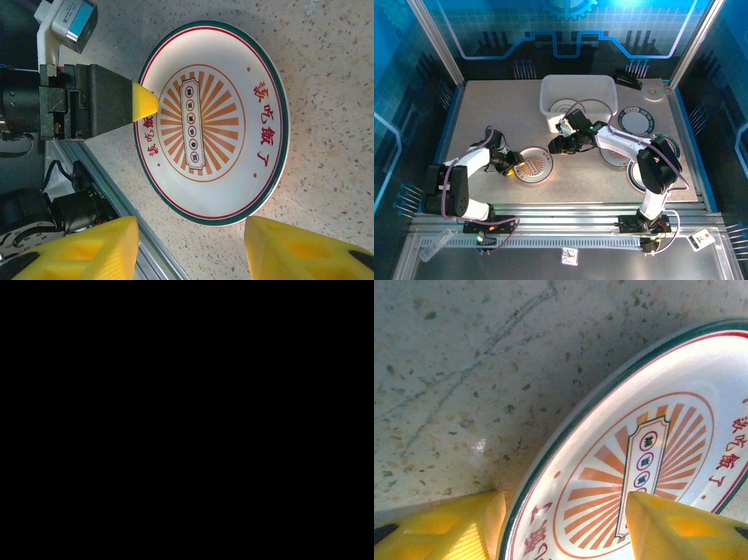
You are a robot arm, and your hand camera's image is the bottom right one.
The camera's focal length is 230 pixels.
Is the spot at (523,374) more than 2 in from where the picture was taken? yes
Is the sunburst plate near (648,472) farther from the camera than the spot at (739,496), or is it the other way around? the spot at (739,496)
In the actual world, the sunburst plate near (648,472) is how far from the spot at (639,443)? 1.0 in
How far does the camera sit from the spot at (554,335)? 2.8 in
How far does the spot at (639,443) lie from the point of view of this shot? 4.2 in
